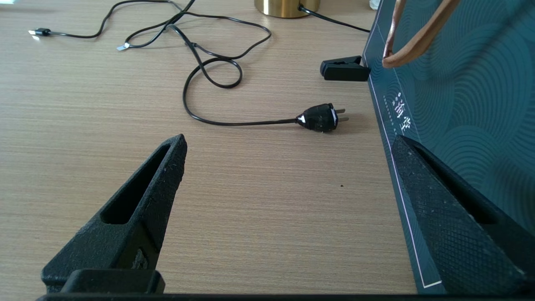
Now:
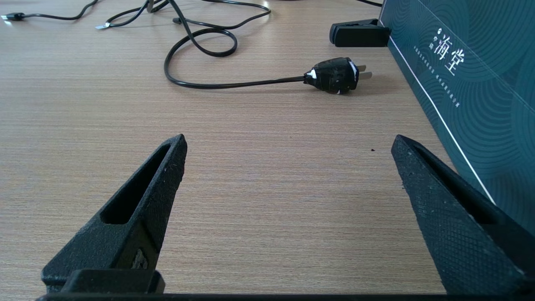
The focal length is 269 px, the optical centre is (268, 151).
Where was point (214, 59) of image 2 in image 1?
[223, 91]
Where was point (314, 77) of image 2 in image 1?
[303, 121]
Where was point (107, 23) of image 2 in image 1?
[126, 43]
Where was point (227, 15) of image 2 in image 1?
[232, 36]
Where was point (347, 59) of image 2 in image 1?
[330, 106]
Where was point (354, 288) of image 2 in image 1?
[318, 286]
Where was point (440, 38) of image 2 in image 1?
[398, 102]
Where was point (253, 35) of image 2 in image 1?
[256, 63]
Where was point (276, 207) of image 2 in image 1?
[272, 230]
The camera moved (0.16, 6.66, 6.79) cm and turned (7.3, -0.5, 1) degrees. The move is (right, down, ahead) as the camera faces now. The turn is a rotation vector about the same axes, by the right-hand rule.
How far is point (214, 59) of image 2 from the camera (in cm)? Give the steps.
Same point in image 1: (223, 91)
Lens distortion: small
Without the rotation = (223, 91) rotated by (-7.3, 0.5, -1) degrees = (226, 127)
Shift in y = 127 − 59 = 68 px
Pixels from centre = 127 − 151 = -24 px
Depth = (focal length × move down − pixels from centre × move ahead) / shift = (269 × 6.66 − (-24) × 6.79) / 68 = (1791.54 − (-162.96)) / 68 = 1954.5 / 68 = 28.7 cm
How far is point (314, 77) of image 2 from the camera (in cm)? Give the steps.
Same point in image 1: (303, 121)
Lens distortion: small
Without the rotation = (303, 121) rotated by (-7.3, 0.5, -1) degrees = (305, 155)
Shift in y = 155 − 77 = 78 px
Pixels from centre = 155 − 151 = 4 px
Depth = (focal length × move down − pixels from centre × move ahead) / shift = (269 × 6.66 − 4 × 6.79) / 78 = (1791.54 − 27.16) / 78 = 1764.38 / 78 = 22.6 cm
